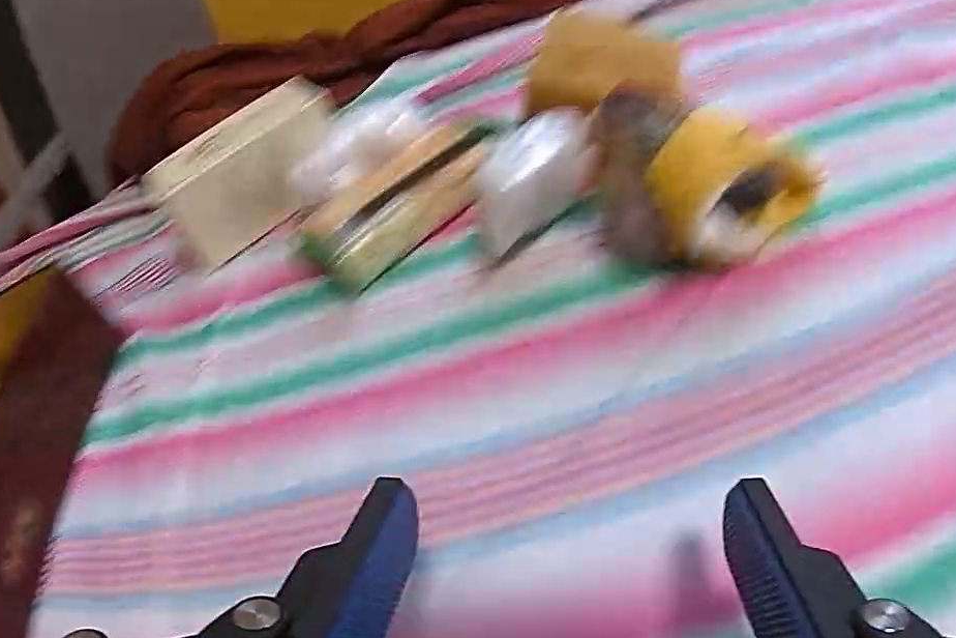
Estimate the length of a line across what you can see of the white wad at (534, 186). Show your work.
Physical span ≈ 3.7 cm
Opposite edges: (500, 138), (557, 217)
Apparent span = √((557 − 500)² + (217 − 138)²) = 97 px
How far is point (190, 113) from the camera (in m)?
0.341
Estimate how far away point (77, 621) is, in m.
0.159
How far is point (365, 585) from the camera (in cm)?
8.7
